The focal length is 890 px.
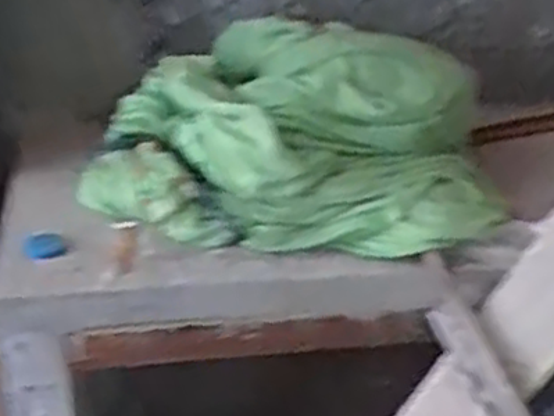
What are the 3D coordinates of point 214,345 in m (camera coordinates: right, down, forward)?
(-0.085, 0.188, 1.216)

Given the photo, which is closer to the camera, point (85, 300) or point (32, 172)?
point (85, 300)

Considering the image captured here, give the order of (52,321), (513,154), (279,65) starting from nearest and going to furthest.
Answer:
(52,321)
(279,65)
(513,154)

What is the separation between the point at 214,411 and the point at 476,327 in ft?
1.406

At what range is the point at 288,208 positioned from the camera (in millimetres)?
1198

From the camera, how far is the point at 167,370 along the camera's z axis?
4.067 ft

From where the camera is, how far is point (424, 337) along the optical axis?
1.282m

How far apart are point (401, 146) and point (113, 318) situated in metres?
0.451

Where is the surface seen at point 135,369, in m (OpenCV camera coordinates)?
(-0.192, 0.220, 1.219)

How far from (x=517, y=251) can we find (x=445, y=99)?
0.248 metres

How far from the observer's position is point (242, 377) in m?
1.288

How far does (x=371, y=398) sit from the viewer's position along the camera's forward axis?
4.530ft

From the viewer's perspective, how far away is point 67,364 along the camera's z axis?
118.4 centimetres

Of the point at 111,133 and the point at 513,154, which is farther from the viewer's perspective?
the point at 513,154

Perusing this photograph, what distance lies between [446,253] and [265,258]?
0.804 ft

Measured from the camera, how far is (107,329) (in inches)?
46.05

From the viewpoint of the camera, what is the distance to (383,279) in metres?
1.195

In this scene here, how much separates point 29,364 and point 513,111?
944 millimetres

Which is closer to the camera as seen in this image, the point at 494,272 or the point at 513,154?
the point at 494,272

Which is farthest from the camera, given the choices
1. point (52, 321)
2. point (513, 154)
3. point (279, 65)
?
point (513, 154)

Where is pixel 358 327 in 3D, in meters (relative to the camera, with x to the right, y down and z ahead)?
(0.117, 0.171, 1.261)

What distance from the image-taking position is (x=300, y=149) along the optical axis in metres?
1.205

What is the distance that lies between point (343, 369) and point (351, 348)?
5.2 cm
